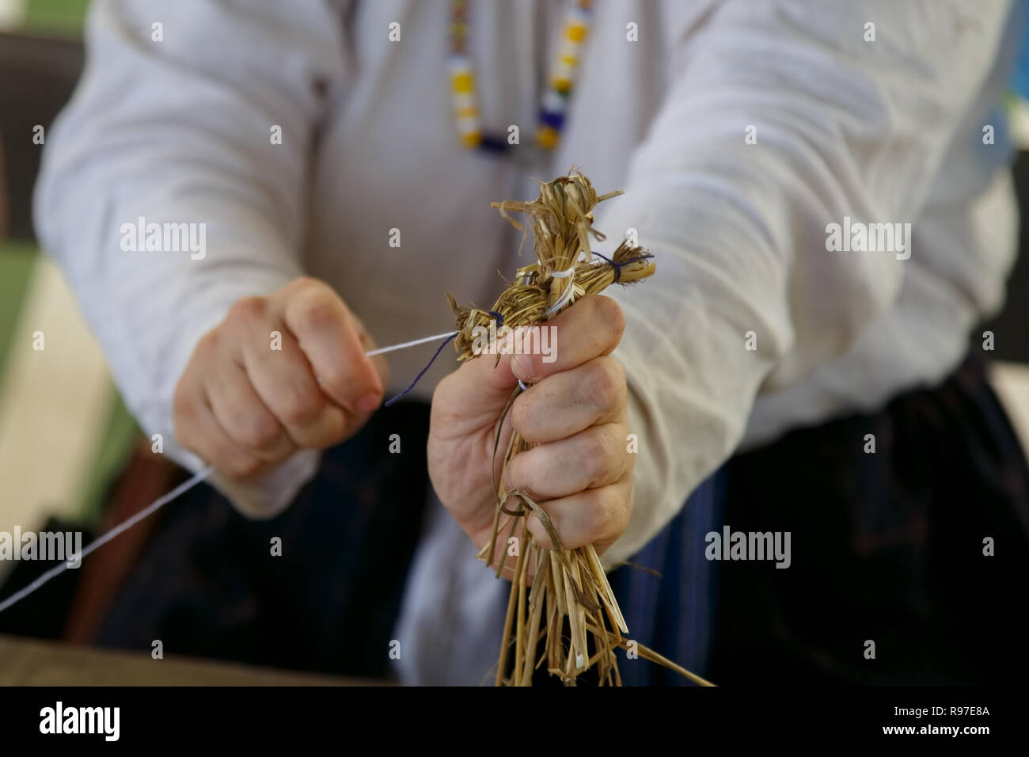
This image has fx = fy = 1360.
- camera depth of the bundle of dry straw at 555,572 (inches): 20.3
